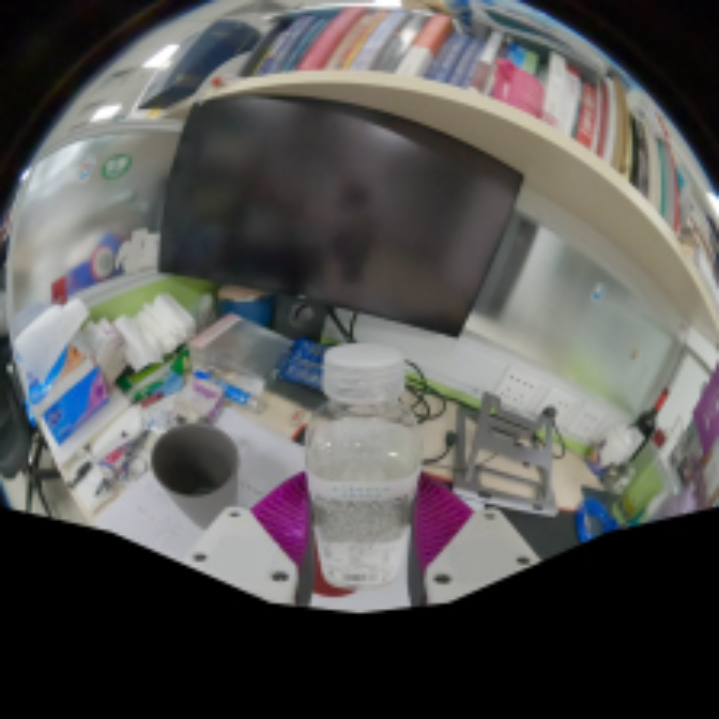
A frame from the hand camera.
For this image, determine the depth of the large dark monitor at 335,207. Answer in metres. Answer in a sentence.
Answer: I'd estimate 0.448 meters.
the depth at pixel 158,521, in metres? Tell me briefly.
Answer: Depth: 0.253 meters.
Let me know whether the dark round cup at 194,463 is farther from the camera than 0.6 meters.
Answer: Nope
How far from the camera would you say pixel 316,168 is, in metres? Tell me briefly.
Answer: Close to 0.406 meters.
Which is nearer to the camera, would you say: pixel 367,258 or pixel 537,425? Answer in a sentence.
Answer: The nearer one is pixel 367,258.
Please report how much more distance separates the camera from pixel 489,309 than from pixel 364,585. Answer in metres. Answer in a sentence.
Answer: I'd say 0.505 meters.
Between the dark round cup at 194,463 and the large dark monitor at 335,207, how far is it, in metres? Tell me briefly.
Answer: Somewhere around 0.470 meters.
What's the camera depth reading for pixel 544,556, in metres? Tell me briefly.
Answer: 0.336 meters or so.
